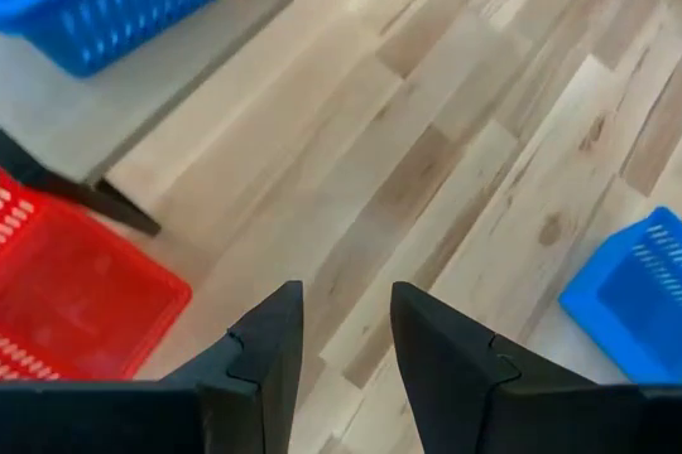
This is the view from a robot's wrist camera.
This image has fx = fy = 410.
The axial distance from the jaws to the red basket seen at [30, 296] is 16.9cm.
For alignment with the red basket seen at [30, 296], the direction of travel is left.
